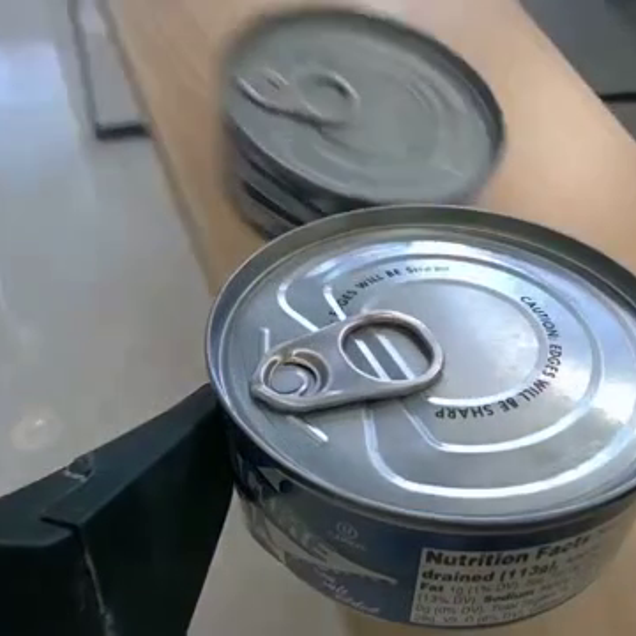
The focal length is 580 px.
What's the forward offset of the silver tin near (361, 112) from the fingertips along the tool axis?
Roughly 8.2 cm.

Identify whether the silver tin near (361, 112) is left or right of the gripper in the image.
Confirmed: left.

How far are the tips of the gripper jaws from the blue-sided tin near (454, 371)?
roughly 1.7 cm

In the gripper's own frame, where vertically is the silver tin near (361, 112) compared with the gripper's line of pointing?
Nudge it 5.3 cm up.

